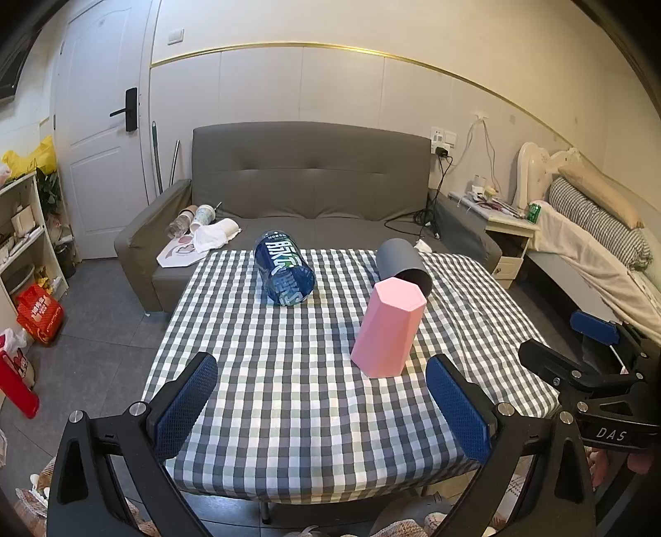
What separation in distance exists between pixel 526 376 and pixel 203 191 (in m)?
1.302

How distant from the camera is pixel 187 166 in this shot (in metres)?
1.094

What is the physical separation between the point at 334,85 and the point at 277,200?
25.45 inches

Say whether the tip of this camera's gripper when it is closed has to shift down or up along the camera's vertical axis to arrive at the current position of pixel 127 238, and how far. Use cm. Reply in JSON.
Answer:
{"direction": "up", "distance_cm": 18.2}

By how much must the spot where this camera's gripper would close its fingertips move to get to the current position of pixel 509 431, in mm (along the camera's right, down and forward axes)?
(58, 11, -78)

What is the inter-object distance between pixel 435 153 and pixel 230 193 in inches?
41.73

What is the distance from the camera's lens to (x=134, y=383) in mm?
690

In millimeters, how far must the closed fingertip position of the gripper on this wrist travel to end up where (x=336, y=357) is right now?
162

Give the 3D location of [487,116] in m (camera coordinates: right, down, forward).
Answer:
(0.982, -0.988, 1.015)

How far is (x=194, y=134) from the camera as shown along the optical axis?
93.5 cm

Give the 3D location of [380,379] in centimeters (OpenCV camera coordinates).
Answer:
(6.5, 10.6, 26.1)

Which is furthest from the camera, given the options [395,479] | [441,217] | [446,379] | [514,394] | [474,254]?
[441,217]

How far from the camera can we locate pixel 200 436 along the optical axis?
0.611 ft

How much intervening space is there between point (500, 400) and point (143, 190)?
5.462ft

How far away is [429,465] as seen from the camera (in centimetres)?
17.6

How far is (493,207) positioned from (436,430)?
1.356 metres

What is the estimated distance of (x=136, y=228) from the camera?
2.289 ft

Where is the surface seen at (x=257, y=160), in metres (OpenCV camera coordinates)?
(-0.289, -0.558, 1.030)

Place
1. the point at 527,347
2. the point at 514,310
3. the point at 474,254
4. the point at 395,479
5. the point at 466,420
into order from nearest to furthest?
1. the point at 466,420
2. the point at 527,347
3. the point at 395,479
4. the point at 514,310
5. the point at 474,254

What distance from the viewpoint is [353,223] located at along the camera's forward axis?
44.39 inches

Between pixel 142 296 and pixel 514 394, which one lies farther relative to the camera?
pixel 142 296

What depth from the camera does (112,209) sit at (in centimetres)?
113.9

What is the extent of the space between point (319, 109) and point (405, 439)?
127.9 centimetres

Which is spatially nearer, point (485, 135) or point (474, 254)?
point (474, 254)

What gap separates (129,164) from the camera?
1014mm

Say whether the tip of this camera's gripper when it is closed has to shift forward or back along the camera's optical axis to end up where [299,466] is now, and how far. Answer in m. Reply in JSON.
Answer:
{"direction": "forward", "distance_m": 0.046}

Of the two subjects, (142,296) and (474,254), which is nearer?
(142,296)
